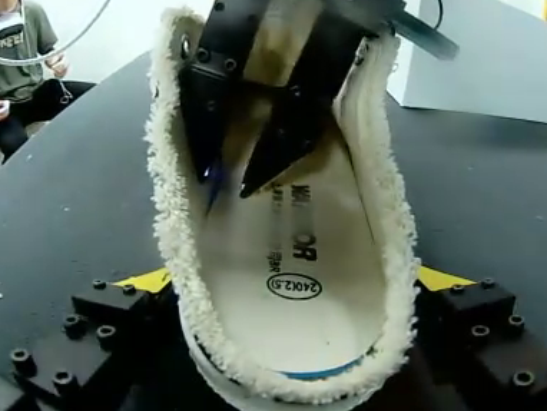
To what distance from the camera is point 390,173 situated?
0.09 m

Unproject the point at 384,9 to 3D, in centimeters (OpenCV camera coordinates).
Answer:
(4.1, -7.2, 8.9)

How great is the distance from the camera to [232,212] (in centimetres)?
12.5

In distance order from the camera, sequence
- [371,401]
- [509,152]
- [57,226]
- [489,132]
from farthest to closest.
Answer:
[489,132], [509,152], [57,226], [371,401]

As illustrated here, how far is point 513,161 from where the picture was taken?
0.21m

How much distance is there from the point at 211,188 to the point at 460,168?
18.4 cm

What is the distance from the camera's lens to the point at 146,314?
0.08 metres

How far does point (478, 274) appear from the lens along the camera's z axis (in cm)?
12.5

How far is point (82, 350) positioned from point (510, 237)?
208mm

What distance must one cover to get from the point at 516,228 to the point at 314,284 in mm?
150

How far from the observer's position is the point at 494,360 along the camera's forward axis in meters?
0.05

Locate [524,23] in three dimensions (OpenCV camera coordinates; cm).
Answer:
(28.2, -19.3, 20.2)

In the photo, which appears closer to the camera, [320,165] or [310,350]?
[310,350]

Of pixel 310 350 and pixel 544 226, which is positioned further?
pixel 544 226

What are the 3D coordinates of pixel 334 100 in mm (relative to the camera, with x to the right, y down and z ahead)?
(25, -42, 116)

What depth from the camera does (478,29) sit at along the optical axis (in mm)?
216

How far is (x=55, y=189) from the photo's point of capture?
168 mm

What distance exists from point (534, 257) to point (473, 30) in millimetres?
234

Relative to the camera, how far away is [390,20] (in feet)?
0.31

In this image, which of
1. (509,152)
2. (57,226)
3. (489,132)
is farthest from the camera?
(489,132)

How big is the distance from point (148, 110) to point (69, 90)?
3.757 feet

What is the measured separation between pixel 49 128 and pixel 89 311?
0.26 m

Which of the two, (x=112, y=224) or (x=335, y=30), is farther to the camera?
(x=112, y=224)
